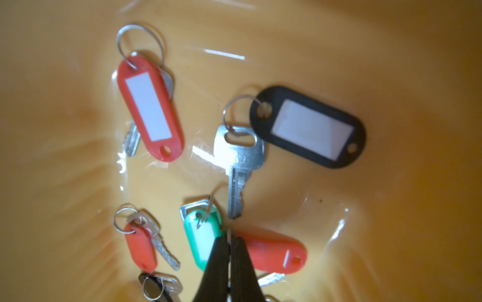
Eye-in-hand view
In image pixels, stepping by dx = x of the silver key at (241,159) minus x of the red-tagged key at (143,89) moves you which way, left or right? Right
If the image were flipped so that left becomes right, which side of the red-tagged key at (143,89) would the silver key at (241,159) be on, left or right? Left
